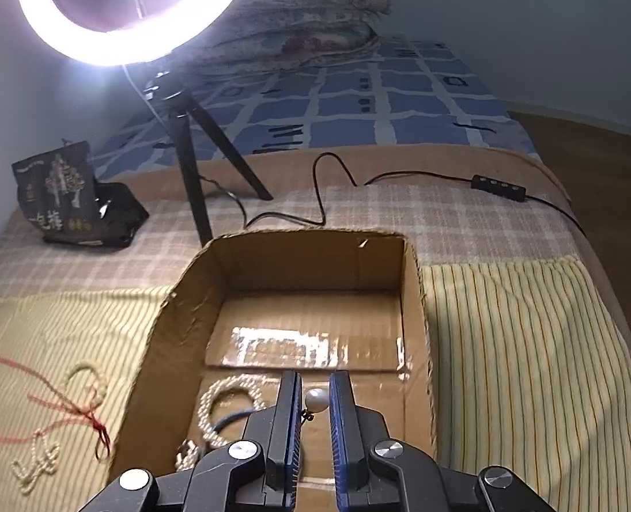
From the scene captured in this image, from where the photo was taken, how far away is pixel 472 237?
0.33 meters

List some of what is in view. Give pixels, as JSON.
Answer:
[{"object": "small pearl earring", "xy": [315, 401]}]

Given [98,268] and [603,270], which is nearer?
[603,270]

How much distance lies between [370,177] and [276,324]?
9.27 inches

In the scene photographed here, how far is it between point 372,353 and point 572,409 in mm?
160

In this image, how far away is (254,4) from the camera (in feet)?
2.61

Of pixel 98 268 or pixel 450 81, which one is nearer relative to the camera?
pixel 98 268

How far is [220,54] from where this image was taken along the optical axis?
0.93 metres

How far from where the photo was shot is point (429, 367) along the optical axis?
175 millimetres

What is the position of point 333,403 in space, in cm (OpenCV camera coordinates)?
(0.5, 4.2, 9.4)

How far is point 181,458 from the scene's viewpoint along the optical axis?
0.20 meters

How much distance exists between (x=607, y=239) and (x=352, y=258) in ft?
3.05

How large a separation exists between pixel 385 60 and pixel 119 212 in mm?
894

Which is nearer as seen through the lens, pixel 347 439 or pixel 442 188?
pixel 347 439

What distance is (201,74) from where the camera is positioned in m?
0.97

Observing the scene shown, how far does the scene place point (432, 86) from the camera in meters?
0.74

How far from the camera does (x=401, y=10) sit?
115.4cm

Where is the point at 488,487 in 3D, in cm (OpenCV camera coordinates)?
(3.7, 4.8, 5.7)
